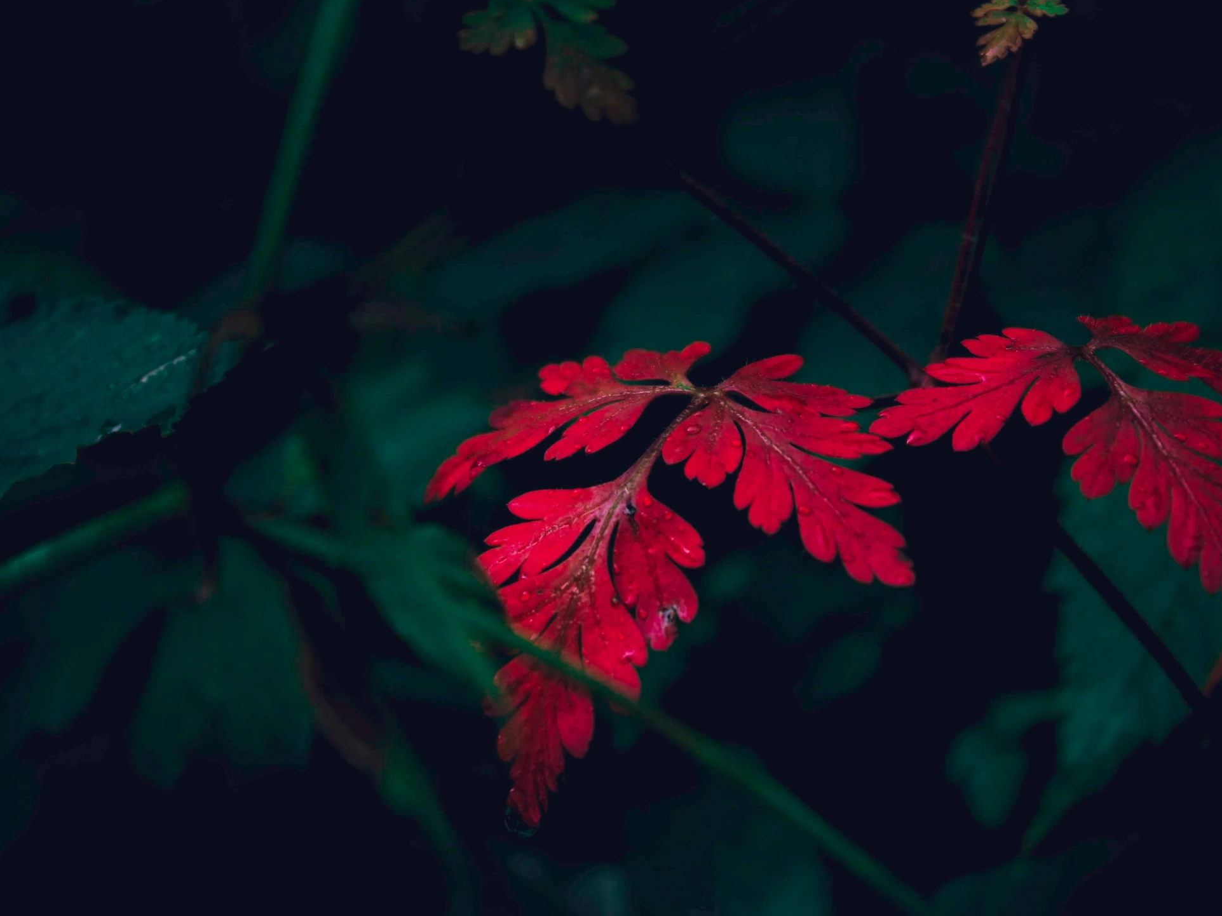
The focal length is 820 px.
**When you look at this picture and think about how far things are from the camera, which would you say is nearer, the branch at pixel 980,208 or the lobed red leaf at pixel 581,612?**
Should be the lobed red leaf.

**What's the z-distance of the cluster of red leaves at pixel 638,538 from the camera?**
It's about 0.089 m away.

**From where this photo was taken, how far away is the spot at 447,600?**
Approximately 0.082 m.

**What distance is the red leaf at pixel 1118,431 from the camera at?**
Approximately 0.089 m.

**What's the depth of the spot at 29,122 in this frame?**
Close to 0.140 m.

